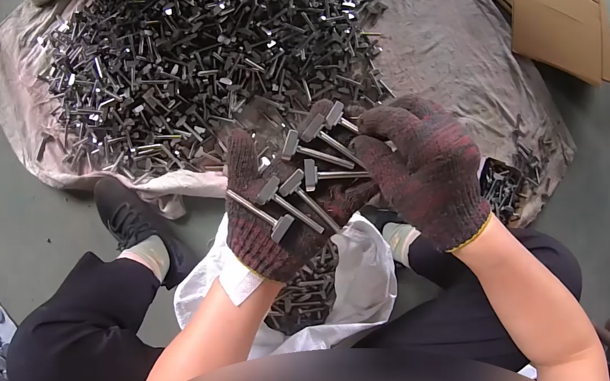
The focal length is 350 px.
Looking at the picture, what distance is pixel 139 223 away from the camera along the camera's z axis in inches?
20.95

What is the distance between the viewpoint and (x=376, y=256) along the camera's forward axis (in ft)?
1.326

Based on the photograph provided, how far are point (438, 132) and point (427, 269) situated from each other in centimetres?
32.5

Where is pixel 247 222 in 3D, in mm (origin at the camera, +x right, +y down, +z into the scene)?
(-49, 27, 291)

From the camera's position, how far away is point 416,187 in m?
0.243

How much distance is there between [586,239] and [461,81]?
626 millimetres

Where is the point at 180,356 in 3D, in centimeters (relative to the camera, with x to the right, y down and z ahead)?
(-11.1, 14.3, 26.4)

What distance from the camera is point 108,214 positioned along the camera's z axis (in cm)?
55.0

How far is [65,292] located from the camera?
313 millimetres

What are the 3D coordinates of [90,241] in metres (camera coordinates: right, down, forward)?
(-0.459, 0.098, 0.633)

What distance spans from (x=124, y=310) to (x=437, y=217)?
0.349 metres

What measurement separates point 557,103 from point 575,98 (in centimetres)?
7.6

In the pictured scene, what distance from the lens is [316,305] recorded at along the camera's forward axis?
558 mm

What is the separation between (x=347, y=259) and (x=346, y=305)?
74 mm

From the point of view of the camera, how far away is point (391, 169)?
10.14 inches

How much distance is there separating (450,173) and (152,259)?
0.440 metres

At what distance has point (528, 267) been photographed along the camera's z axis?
0.244 m

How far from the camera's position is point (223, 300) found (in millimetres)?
284
